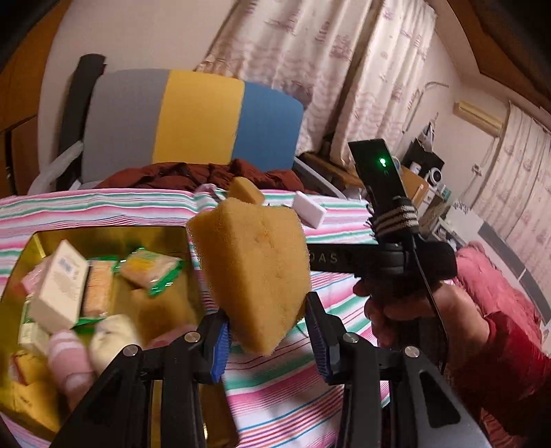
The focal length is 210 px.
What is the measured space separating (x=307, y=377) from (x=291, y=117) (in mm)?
1174

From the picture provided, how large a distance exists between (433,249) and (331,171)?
114.1 centimetres

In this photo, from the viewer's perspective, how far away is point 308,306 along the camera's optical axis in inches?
4.16

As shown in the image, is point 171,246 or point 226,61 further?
point 226,61

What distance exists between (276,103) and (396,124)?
120.6 cm

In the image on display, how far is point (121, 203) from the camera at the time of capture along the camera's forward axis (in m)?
0.356

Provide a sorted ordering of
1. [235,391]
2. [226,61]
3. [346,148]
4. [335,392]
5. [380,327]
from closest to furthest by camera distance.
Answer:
[380,327] → [235,391] → [335,392] → [226,61] → [346,148]

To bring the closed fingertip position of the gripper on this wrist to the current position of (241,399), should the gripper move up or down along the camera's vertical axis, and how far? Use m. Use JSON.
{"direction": "down", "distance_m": 0.127}

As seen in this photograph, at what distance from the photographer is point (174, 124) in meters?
0.766

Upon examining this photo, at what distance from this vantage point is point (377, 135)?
4.651ft

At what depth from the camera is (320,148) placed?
4.582ft

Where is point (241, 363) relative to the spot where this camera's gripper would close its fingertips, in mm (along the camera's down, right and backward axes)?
(102, -33, -77)

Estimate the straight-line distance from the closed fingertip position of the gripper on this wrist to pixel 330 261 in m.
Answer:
0.045

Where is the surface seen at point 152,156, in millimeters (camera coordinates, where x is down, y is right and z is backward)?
(-380, -532, -792)

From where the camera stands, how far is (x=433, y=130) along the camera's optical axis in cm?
138.5

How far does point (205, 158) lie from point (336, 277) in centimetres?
81.5

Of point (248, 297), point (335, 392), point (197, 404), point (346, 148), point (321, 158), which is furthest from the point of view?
point (321, 158)

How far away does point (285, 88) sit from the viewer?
1011 mm

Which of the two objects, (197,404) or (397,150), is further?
(397,150)

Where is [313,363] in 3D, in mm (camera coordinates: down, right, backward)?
(151, 53, -226)

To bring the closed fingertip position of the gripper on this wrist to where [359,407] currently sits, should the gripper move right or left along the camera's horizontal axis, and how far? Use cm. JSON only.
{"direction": "right", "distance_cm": 2.5}

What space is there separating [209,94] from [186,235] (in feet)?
2.773

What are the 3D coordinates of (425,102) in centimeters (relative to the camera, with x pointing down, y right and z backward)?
(-144.6, 161.7, -139.6)

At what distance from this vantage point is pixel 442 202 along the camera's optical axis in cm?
217.6

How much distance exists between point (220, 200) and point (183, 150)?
571 mm

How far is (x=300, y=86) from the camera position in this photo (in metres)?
0.997
